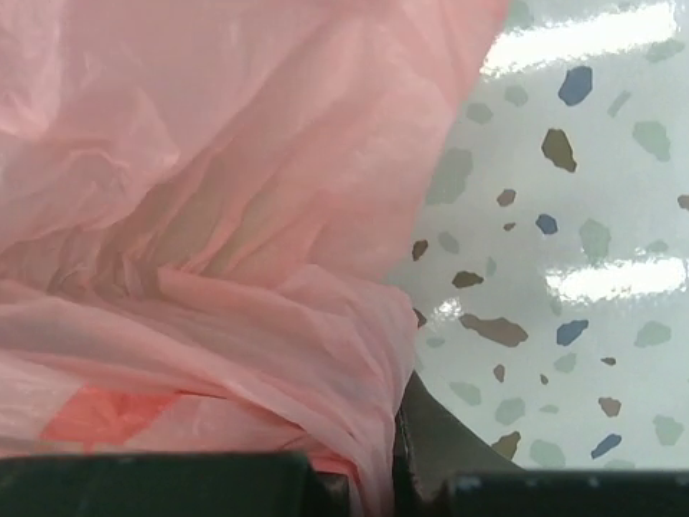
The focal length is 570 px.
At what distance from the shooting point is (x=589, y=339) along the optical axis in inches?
9.50

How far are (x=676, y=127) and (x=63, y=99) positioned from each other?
9.34 inches

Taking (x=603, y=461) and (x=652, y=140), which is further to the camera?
(x=603, y=461)

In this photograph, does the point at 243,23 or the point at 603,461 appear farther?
the point at 603,461

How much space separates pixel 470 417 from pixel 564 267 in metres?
0.083

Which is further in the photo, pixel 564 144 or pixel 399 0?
pixel 564 144

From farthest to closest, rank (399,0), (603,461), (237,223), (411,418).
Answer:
(603,461), (237,223), (399,0), (411,418)

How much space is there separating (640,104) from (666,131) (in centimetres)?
1.5

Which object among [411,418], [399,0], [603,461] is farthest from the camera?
[603,461]

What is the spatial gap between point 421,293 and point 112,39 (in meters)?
0.157

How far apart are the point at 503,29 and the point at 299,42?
0.085 metres

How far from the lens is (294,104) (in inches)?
8.31

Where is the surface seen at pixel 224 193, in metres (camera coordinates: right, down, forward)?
(-0.045, -0.025, 0.220)

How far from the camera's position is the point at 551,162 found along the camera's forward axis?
9.16 inches

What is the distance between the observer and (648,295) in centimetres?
23.2

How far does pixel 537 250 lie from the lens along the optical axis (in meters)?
0.240

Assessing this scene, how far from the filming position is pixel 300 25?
0.204 meters

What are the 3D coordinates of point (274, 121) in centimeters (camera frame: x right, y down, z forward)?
(-2.5, -5.0, 21.4)

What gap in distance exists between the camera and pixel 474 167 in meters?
0.241

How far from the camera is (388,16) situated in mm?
199

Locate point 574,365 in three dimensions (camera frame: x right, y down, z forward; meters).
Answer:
(0.104, 0.048, 0.245)

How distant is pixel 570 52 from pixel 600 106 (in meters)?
0.025

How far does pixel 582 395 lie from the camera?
0.246 m
